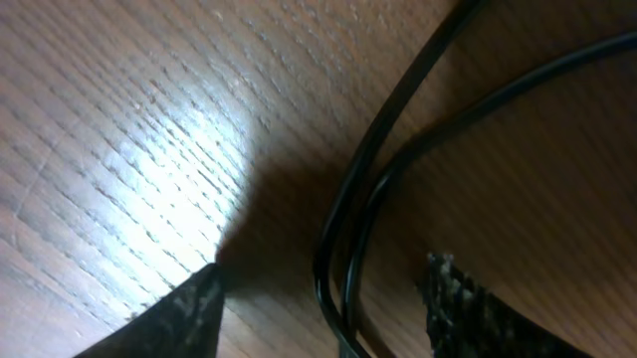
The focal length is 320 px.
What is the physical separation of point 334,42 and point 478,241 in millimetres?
67

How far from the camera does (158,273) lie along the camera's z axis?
3.85 inches

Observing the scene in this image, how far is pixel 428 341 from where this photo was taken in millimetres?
103

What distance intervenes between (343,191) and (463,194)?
33 mm

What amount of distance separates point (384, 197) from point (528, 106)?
0.042 metres

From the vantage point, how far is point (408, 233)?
0.301 feet

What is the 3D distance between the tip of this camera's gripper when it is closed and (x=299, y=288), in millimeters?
6

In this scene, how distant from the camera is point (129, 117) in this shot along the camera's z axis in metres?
0.084

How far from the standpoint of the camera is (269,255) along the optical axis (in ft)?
0.312

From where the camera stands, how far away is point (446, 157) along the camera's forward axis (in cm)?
8.5

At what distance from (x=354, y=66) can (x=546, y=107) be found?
0.162 feet

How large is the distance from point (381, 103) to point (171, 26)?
0.178ft

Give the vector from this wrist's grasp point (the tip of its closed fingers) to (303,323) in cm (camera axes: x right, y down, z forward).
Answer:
(-0.4, 1.1, 0.7)

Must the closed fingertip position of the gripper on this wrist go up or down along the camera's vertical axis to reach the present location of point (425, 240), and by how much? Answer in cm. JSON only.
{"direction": "up", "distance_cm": 1.7}

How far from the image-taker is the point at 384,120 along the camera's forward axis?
82 millimetres

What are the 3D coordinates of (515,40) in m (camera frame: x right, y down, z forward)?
(0.047, -0.033, 0.076)

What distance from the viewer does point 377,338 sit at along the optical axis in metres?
0.103

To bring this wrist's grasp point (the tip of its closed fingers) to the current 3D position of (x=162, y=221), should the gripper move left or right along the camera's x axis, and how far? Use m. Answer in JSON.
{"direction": "left", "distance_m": 0.044}

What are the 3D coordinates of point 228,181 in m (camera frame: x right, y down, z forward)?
(-0.024, 0.001, 0.088)

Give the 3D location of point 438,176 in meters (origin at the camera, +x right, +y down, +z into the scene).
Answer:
(0.033, 0.000, 0.086)

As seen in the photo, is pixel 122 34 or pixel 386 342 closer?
pixel 122 34

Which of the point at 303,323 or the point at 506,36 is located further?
the point at 303,323

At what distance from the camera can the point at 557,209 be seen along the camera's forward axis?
0.088 metres

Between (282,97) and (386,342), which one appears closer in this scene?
(282,97)

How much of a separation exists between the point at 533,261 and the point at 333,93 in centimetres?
7.6
